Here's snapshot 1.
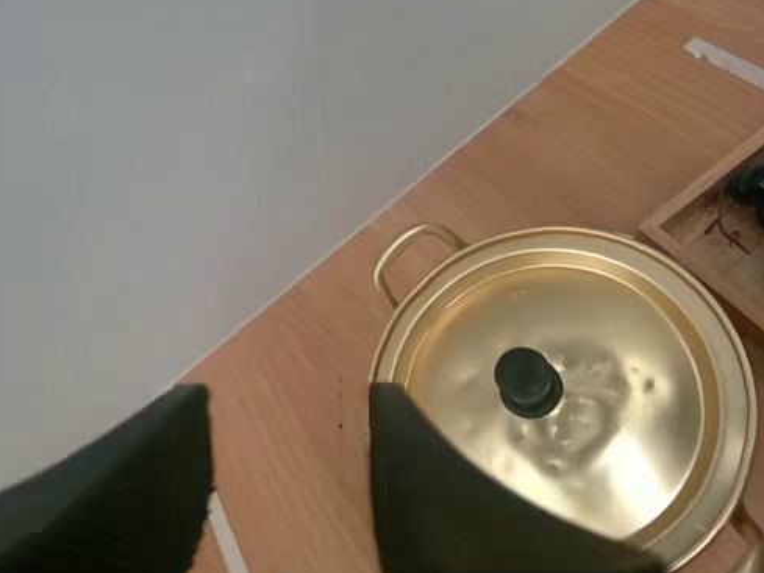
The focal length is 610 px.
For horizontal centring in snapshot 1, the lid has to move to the left.
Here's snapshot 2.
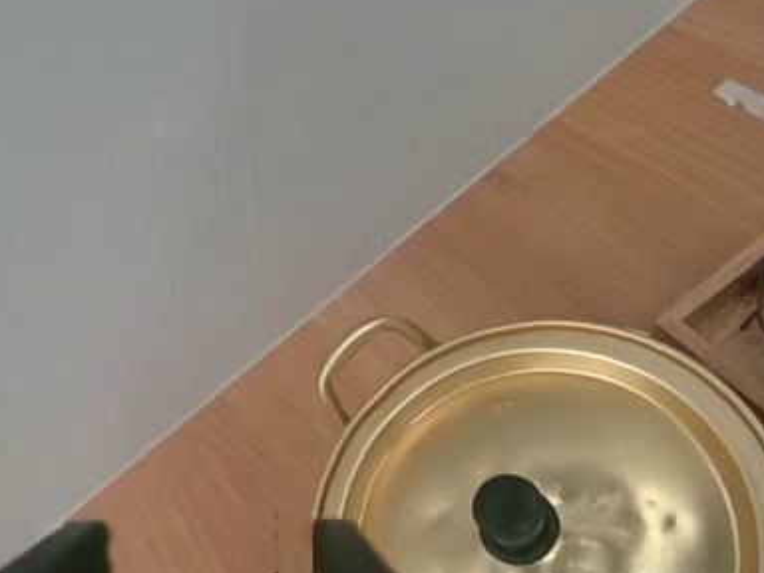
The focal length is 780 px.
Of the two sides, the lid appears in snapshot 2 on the right.
